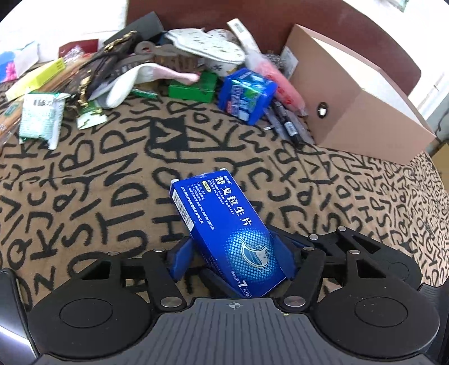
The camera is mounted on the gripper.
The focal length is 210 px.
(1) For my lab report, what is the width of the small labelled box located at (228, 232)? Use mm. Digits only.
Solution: 50
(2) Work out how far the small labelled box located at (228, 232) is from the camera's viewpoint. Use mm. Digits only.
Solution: 141
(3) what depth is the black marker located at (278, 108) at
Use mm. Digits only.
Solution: 297
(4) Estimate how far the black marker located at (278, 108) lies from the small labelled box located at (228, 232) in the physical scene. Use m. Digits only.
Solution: 0.230
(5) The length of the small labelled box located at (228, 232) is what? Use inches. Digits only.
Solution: 4.0
